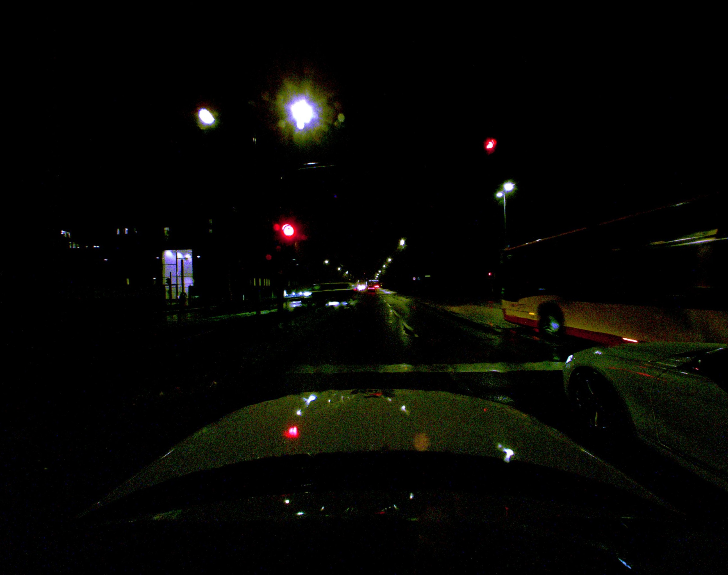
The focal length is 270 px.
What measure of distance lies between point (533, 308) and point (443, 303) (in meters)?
13.1

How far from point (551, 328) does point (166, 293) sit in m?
38.5

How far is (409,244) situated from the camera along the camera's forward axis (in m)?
56.7

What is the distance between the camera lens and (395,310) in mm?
16580

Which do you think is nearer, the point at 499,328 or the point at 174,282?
the point at 499,328

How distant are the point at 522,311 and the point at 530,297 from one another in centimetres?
68

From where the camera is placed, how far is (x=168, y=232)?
4256cm

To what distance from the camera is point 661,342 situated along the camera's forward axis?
2661 mm

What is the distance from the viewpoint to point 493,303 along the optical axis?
1922cm

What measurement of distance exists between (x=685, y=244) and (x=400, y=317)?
378 inches

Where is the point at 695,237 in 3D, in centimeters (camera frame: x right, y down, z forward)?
(580, -85, 483)

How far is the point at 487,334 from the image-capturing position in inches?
330

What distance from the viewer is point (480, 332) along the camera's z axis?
871 cm

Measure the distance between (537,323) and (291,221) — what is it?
805cm

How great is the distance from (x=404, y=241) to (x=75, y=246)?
5196cm

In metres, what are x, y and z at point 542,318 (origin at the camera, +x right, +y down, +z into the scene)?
(4.90, 0.90, 7.69)

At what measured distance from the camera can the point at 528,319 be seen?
8333mm

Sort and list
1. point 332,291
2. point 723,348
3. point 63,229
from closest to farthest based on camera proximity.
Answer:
1. point 723,348
2. point 63,229
3. point 332,291

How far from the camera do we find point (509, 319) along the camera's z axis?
9368 millimetres

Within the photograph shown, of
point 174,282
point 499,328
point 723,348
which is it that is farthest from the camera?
point 174,282

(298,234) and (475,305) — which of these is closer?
(298,234)

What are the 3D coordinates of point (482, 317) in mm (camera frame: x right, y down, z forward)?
(5318, 1447, 12733)

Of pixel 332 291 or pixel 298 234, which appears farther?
pixel 332 291
